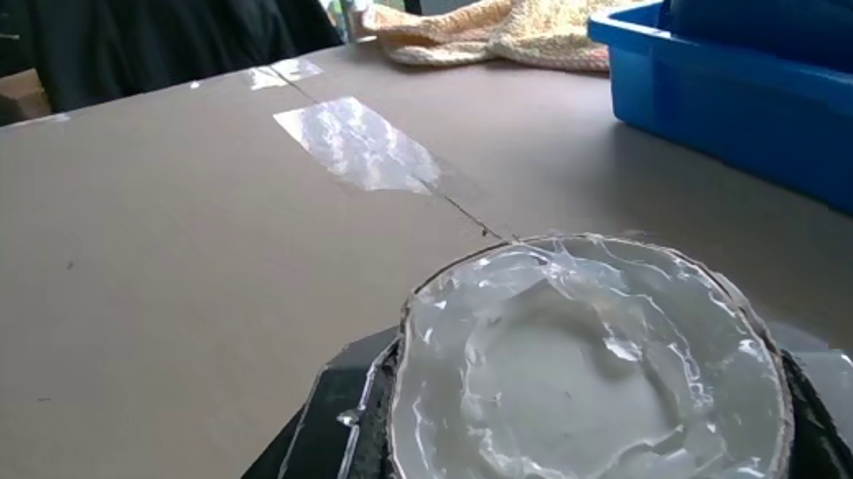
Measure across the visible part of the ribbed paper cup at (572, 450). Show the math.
Actual size ~ 4.1 cm
Opposite edges: (392, 450), (789, 450)
Apparent size = 789 - 392 = 397 px
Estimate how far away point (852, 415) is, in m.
0.065
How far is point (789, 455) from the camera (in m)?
0.065
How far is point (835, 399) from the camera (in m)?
0.067
